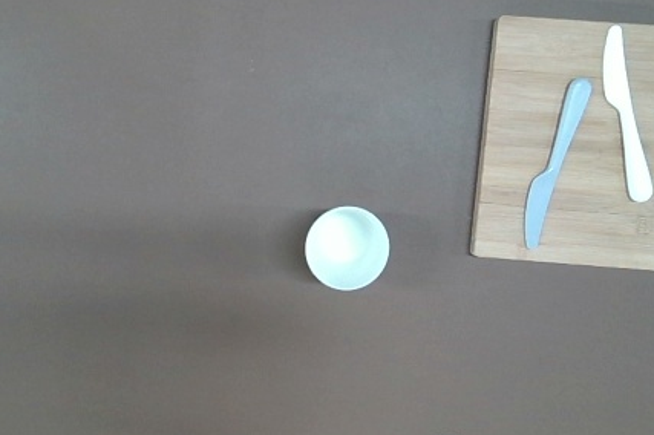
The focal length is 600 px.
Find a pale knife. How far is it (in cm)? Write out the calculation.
Pixel: (616, 69)
Opposite edges: (607, 34), (641, 200)
Size in pixels = √((641 - 607)² + (200 - 34)²) = 169 px
Physical size ≈ 17.0 cm
Depth = focal length × physical size / size in pixels = 600 × 17.0 / 169 = 60.4 cm
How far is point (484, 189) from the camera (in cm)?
59.6
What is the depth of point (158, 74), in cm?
60.5
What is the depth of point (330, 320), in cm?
63.0
